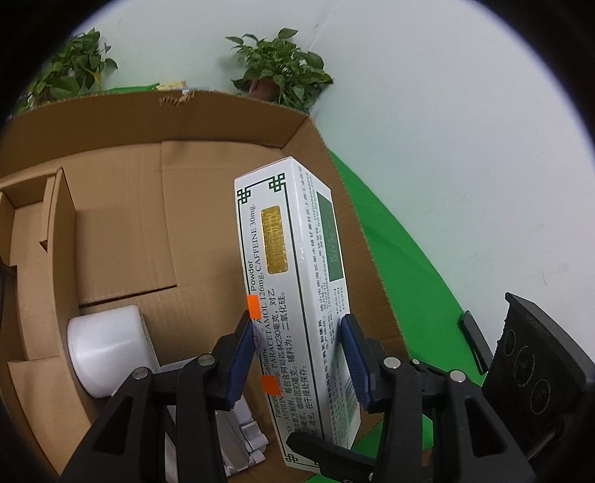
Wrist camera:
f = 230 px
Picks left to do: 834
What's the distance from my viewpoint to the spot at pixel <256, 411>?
170 mm
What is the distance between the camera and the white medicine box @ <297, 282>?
101 mm
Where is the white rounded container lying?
In the cardboard box
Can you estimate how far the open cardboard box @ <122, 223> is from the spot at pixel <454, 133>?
714 mm
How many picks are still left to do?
834 picks
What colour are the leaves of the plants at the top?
The leaves are green.
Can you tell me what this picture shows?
A black gripper is holding a white medicine box over an open cardboard box with a few white items inside, and there are leafy plants and a pale wall behind.
